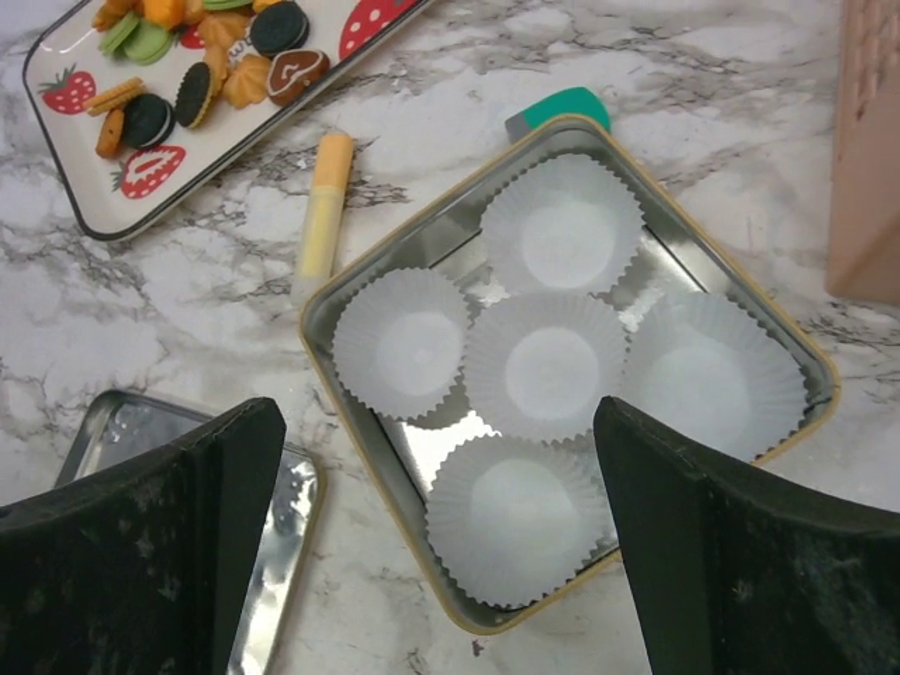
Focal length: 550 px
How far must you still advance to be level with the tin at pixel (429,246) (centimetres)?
15.8 centimetres
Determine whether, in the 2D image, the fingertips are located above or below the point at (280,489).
above
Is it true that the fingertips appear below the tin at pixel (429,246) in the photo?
yes
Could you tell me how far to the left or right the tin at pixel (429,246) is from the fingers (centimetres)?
left by 0.7 centimetres
